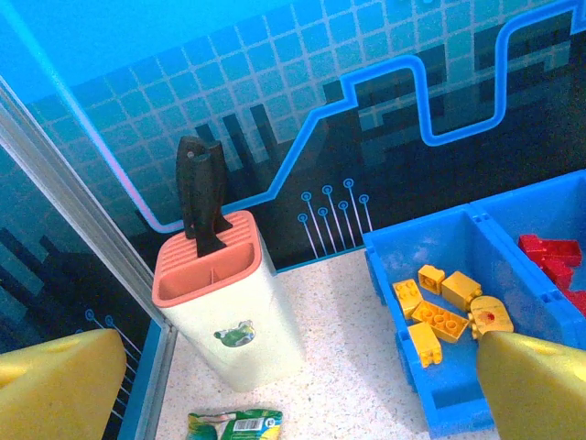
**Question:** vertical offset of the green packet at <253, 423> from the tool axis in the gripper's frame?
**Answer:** down 34.5 centimetres

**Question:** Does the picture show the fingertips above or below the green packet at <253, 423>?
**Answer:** above

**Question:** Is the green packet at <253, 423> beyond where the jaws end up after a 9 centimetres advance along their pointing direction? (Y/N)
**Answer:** Y

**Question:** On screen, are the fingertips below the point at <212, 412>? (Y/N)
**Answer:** N

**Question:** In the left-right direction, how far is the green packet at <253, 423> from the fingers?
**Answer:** left 5.4 centimetres

